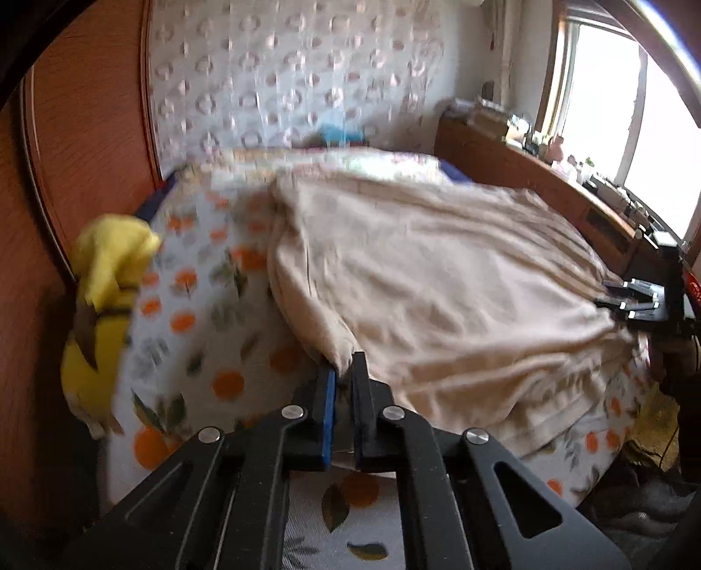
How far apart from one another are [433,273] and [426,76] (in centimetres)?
220.1

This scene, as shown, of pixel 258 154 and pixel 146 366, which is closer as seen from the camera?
pixel 146 366

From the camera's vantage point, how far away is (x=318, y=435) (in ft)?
0.234

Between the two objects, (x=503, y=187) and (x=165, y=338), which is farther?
(x=503, y=187)

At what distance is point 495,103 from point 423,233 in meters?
2.217

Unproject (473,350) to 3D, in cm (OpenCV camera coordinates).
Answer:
(8.4, 3.6, 15.9)

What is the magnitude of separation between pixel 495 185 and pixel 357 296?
1.790m

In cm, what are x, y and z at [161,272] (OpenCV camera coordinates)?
(-16.6, -2.0, 20.5)

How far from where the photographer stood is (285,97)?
148.6 centimetres

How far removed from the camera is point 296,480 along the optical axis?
11.2 cm

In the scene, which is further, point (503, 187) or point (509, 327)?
point (503, 187)

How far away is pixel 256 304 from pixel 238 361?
0.049 m

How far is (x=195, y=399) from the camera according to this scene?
13.4cm

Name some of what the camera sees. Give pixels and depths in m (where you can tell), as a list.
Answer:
- yellow plush toy (110, 286)
- large beige garment (438, 286): 0.211 m
- wooden panel (87, 131)
- bedspread (196, 307): 0.184 m

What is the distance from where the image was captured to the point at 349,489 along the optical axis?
0.361 feet

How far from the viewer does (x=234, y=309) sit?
0.187m

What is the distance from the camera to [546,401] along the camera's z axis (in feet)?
0.470

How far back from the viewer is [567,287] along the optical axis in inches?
9.52
